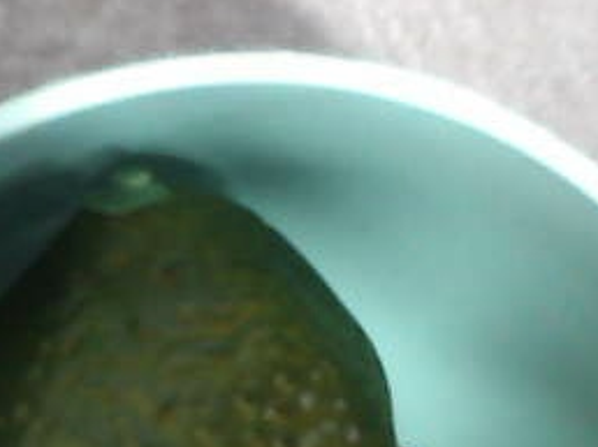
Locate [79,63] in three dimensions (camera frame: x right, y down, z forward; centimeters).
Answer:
(-3.2, -2.4, 15.4)

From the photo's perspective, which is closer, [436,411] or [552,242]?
[552,242]

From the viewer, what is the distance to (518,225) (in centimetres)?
12.8

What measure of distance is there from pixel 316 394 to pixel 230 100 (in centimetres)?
3.0

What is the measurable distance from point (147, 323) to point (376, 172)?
0.04 meters

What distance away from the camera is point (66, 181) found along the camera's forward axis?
0.371 feet

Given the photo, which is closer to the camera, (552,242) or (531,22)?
(552,242)

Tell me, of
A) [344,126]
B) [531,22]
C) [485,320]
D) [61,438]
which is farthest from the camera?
[531,22]

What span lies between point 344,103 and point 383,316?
0.182 ft

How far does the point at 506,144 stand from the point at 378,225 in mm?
34

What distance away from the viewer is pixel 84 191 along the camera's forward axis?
0.11 m

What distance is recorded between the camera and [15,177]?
10.7 cm

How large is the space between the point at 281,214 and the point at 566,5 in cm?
6.3

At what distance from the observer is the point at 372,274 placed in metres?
0.15

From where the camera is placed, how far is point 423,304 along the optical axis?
0.15 m

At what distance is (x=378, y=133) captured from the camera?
118 mm

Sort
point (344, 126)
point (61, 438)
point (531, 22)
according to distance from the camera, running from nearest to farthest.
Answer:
point (61, 438), point (344, 126), point (531, 22)

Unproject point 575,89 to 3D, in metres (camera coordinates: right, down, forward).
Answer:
(0.044, -0.022, 0.175)

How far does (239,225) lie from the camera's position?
4.27 inches

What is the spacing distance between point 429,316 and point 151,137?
59 mm

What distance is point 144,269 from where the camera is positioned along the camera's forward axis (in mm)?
101

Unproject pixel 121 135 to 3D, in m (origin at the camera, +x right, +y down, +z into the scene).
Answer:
(-0.018, -0.009, 0.107)

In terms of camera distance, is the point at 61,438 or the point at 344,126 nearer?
the point at 61,438
